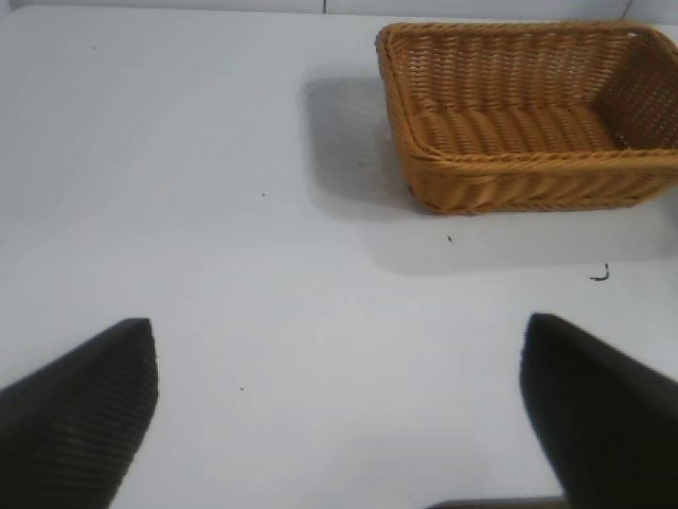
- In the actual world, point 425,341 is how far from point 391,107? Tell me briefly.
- The 3D distance between point 425,341 and point 391,107 comes to 7 inches.
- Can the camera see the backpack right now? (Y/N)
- N
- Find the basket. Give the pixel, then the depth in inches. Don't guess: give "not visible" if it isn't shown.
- 530,118, 20 inches
